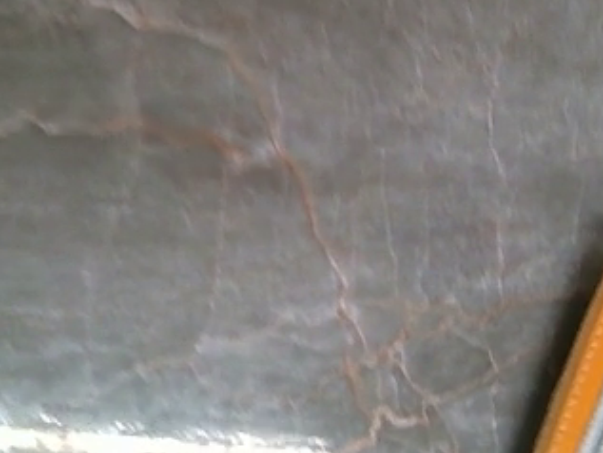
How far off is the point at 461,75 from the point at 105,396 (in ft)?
0.30

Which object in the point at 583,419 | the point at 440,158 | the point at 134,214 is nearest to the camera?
the point at 134,214

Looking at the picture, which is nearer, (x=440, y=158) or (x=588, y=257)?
(x=440, y=158)

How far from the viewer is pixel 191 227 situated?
135 millimetres

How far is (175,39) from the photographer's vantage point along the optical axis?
124 mm

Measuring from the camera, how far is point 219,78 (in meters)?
0.13

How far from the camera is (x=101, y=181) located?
126 mm

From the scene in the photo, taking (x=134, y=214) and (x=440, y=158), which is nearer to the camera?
(x=134, y=214)

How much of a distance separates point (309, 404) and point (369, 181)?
4.8 centimetres

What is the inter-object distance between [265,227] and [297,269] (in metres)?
0.01

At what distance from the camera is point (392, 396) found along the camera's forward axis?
0.16 m

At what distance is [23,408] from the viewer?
0.13m

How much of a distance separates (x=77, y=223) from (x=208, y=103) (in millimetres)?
30

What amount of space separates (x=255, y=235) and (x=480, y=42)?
5.9cm

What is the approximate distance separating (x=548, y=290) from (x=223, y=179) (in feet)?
0.27

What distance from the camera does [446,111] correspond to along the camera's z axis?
148mm

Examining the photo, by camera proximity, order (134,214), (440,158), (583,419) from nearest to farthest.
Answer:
(134,214) → (440,158) → (583,419)

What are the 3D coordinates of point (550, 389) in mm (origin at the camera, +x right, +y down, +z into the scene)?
(60, 39, 182)

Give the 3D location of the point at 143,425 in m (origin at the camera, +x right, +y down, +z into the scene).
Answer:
(-0.030, 0.037, 0.143)

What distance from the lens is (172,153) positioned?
13.0 centimetres

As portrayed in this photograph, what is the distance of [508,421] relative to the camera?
0.18 m

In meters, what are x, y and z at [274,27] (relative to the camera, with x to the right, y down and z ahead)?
(-0.005, -0.035, 0.130)

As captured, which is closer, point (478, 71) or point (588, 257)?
point (478, 71)
